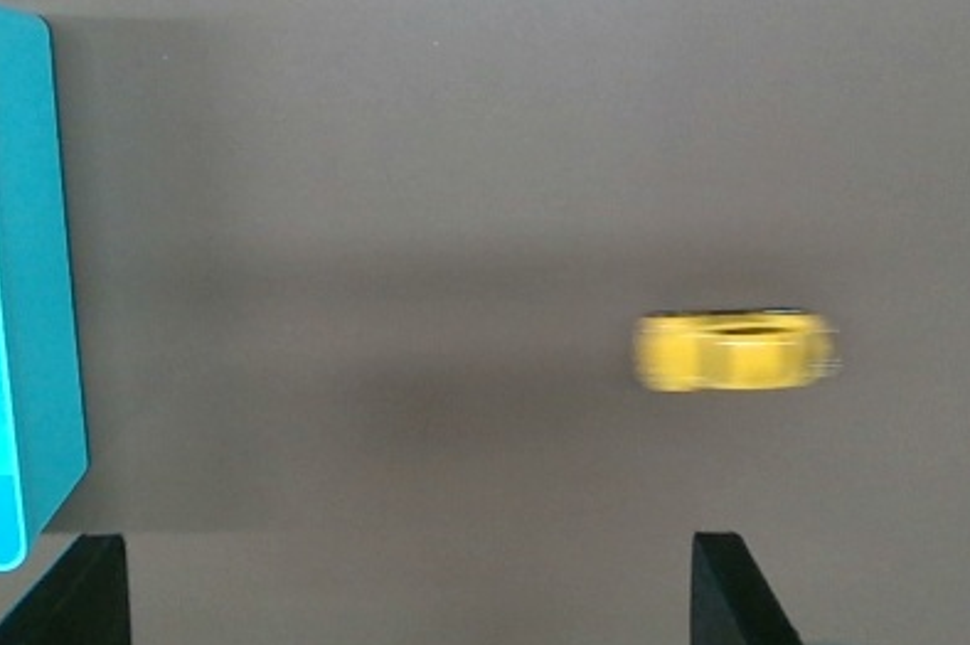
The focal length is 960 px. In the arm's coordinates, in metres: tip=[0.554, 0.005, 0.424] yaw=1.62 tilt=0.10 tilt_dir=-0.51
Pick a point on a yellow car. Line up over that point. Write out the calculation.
Yellow car: at (747, 348)
Where the gripper would land: (493, 168)
Gap right in the picture ~ 0.147 m
Gap up in the picture ~ -0.100 m
Picture right, in the arm's axes = (cos(yaw), sin(yaw)) = (cos(1.62), sin(1.62)) = (-0.049, 0.999)
Picture up, in the arm's axes = (-sin(yaw), cos(yaw)) = (-0.999, -0.049)
Move = gap right * picture right + gap up * picture up = 0.147 * (-0.049, 0.999) + (-0.100) * (-0.999, -0.049) = (0.093, 0.152) m
New position = tip + move = (0.554, 0.005) + (0.093, 0.152) = (0.647, 0.157) m
Length of the move = sqrt(0.093**2 + 0.152**2) = 0.178 m
Lined up before the move (within 0.02 m)? 0.178 >= 0.02, so no
